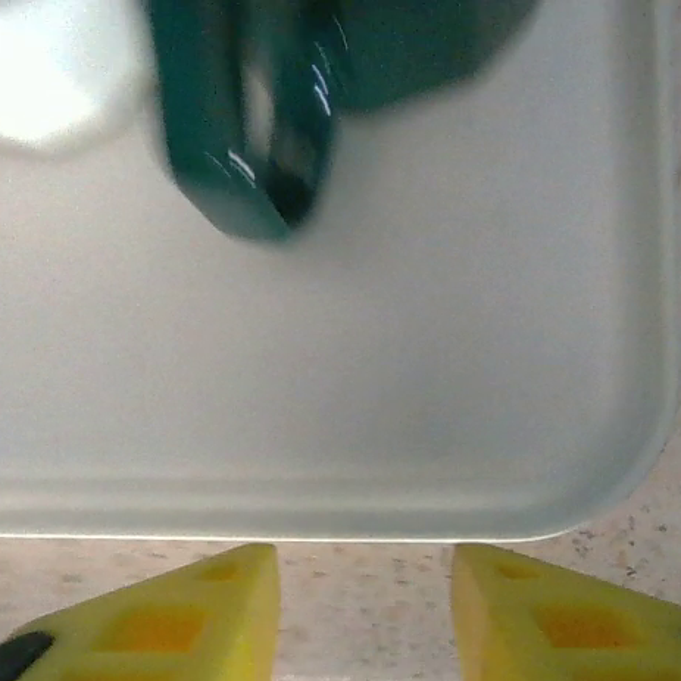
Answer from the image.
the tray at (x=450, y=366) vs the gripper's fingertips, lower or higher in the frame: higher
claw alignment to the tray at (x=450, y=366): 20 mm to the right / 12 mm up
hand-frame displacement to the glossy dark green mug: 7 mm to the left / 75 mm up / 40 mm forward
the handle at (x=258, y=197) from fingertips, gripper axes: 17 mm to the left / 55 mm up / 24 mm forward
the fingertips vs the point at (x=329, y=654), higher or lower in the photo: higher
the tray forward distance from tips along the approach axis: 50 mm
